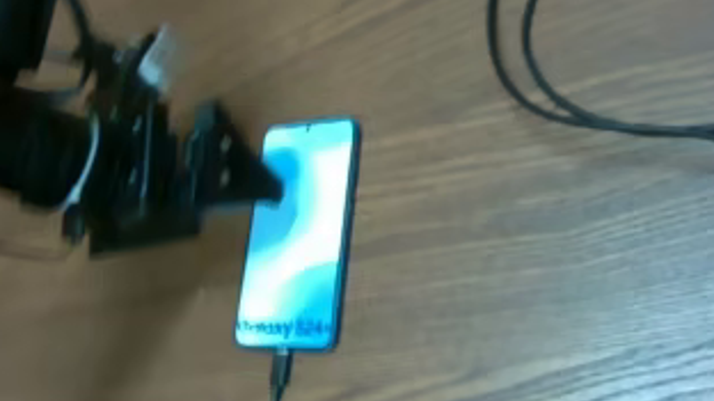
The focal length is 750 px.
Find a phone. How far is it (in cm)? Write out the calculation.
Position in the image: (291, 287)
Opposite edges: (285, 346), (310, 123)
Size in the image = sqrt((310 - 285)**2 + (346 - 123)**2) = 224 px
Actual size ~ 15.5 cm
Depth = focal length * actual size / size in the image = 750 * 15.5 / 224 = 51.9 cm
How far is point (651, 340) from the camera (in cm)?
38.6
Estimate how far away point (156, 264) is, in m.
0.56
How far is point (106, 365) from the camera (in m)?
0.55
